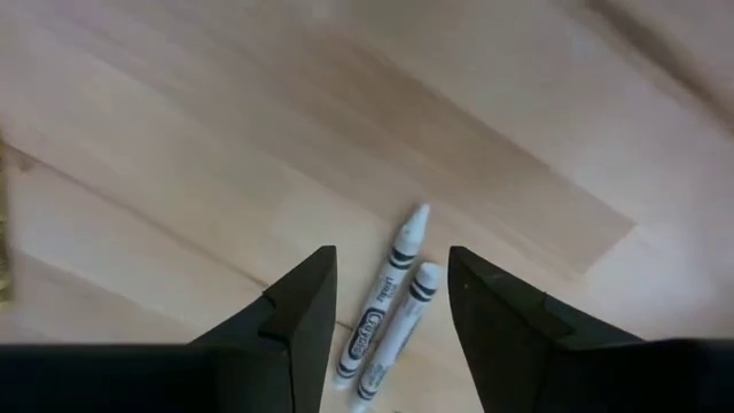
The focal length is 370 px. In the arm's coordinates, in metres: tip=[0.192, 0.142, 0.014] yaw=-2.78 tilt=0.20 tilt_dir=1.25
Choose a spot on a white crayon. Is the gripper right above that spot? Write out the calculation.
White crayon: pixel (408, 241)
Going straight down, the gripper lands at: (403, 228)
Gap right in the image ≈ 0.001 m
Gap up in the image ≈ -0.005 m
Image right, in the arm's axes = (cos(yaw), sin(yaw)) = (cos(-2.78), sin(-2.78)) = (-0.935, -0.354)
Image up, in the arm's axes = (-sin(yaw), cos(yaw)) = (0.354, -0.935)
Move = gap right × image right + gap up × image up = 0.001 × (-0.935, -0.354) + (-0.005) × (0.354, -0.935) = (-0.003, 0.004) m
New position = tip + move = (0.192, 0.142) + (-0.003, 0.004) = (0.189, 0.146) m
Length of the move = √((-0.003)² + 0.004²) = 0.005 m
Lined up (within 0.02 m)? 0.005 < 0.02, so yes
